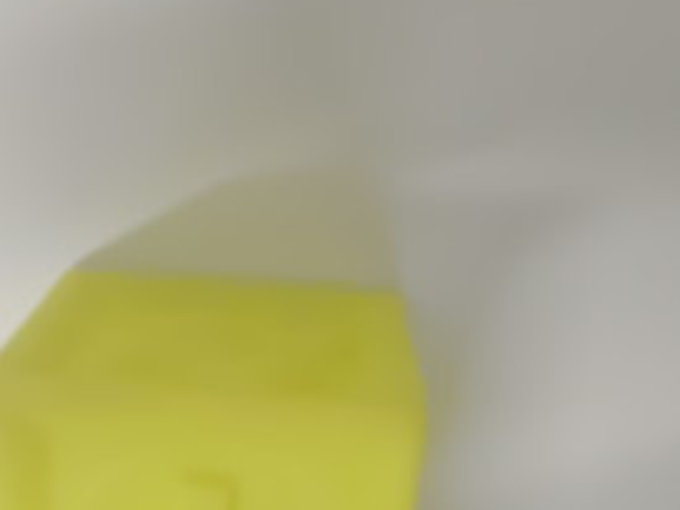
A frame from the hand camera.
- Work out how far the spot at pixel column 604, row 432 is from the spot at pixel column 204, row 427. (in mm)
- ~82mm
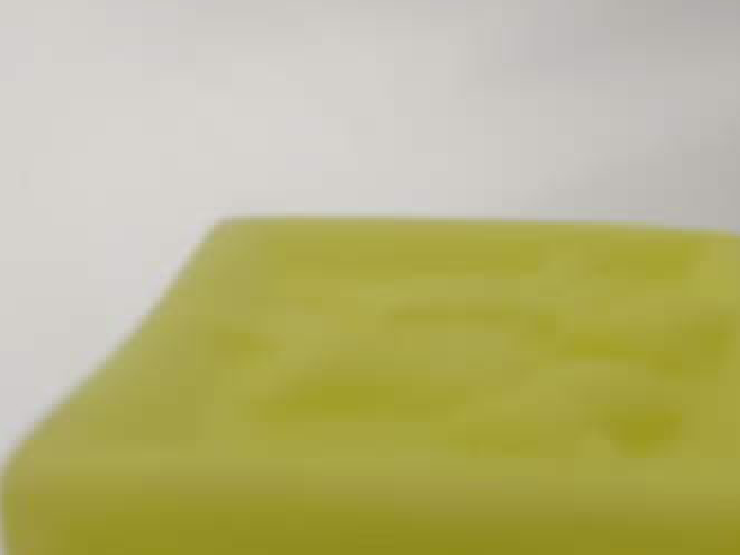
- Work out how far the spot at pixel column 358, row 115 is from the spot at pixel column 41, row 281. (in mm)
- ~118mm
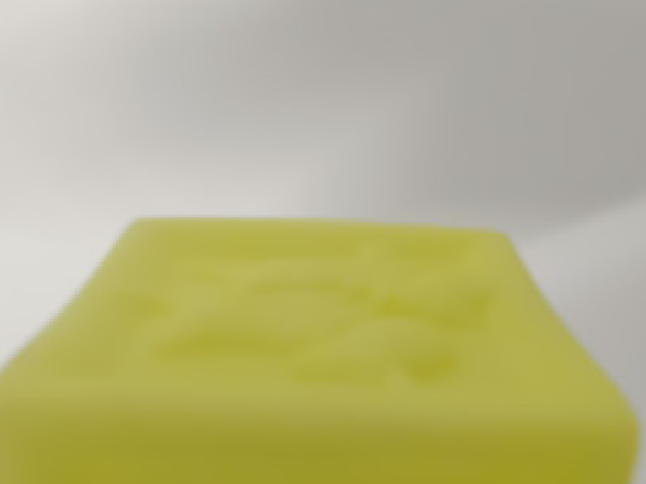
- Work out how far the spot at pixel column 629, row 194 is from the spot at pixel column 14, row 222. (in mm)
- ~164mm
